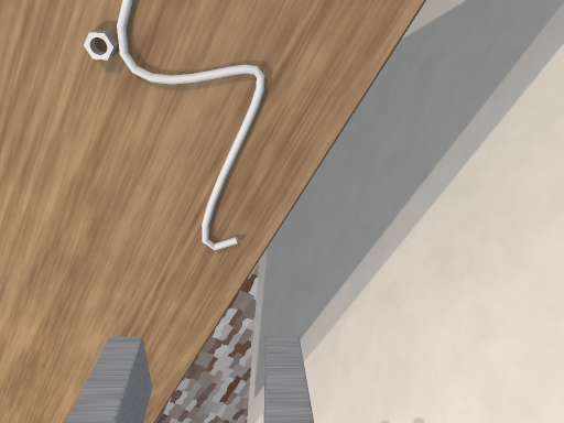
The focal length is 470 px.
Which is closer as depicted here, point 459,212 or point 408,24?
point 408,24

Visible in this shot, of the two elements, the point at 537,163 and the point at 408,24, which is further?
the point at 537,163

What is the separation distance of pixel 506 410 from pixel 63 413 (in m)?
0.420

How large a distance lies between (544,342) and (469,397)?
0.270ft

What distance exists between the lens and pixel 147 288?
15.83 inches

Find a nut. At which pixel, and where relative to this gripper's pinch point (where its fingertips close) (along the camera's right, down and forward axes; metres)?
(93, 47), offset (-0.103, -0.135, 0.197)

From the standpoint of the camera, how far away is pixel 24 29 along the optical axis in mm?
296

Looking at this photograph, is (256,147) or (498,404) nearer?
(256,147)

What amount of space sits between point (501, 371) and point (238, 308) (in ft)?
4.306

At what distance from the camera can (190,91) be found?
12.45 inches

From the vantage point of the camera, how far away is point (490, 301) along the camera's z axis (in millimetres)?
423

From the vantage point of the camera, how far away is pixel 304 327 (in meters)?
0.778

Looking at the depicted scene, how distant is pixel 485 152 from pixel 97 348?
0.451 meters

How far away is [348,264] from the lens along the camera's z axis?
0.727 metres

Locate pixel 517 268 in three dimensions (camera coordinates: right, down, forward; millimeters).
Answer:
(204, 49, 411)

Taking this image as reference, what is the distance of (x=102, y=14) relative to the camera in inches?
11.49

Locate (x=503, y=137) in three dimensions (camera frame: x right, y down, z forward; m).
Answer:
(0.239, -0.080, 0.508)

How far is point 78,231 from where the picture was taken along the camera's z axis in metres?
0.373
